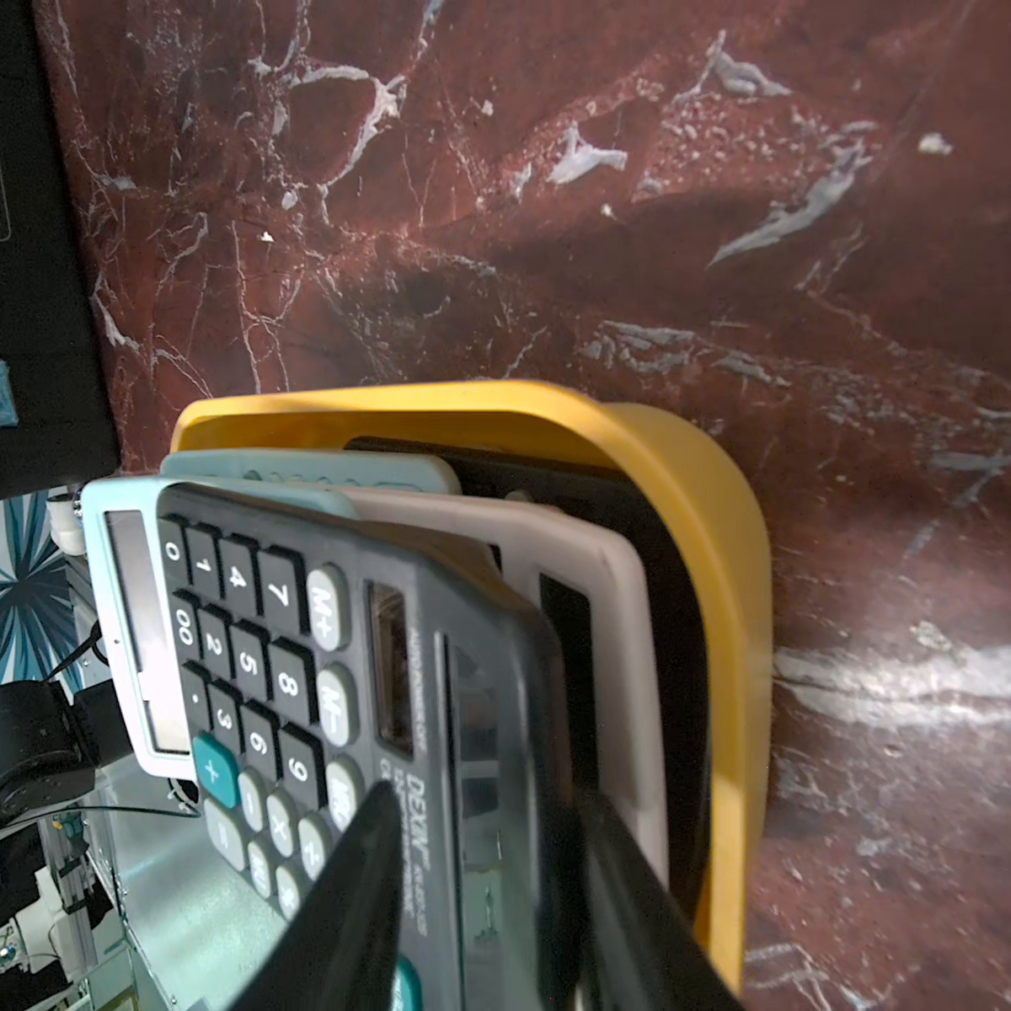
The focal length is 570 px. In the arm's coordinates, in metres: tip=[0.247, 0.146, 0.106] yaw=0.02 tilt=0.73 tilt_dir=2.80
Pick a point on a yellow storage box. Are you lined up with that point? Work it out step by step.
Yellow storage box: pixel (728, 613)
Spot straight below the gripper: (485, 821)
Error right in the image ≈ 0.026 m
Error up in the image ≈ 0.030 m
Image right, in the arm's axes = (cos(yaw), sin(yaw)) = (cos(0.02), sin(0.02)) = (1.000, 0.020)
Image up, in the arm's axes = (-sin(yaw), cos(yaw)) = (-0.020, 1.000)
Move = error right × image right + error up × image up = 0.026 × (1.000, 0.020) + 0.030 × (-0.020, 1.000) = (0.025, 0.031) m
Target = tip + move = (0.247, 0.146) + (0.025, 0.031) = (0.272, 0.177) m
Length of the move = √(0.025² + 0.031²) = 0.040 m
Lined up (within 0.02 m)? 0.040 ≥ 0.02, so no
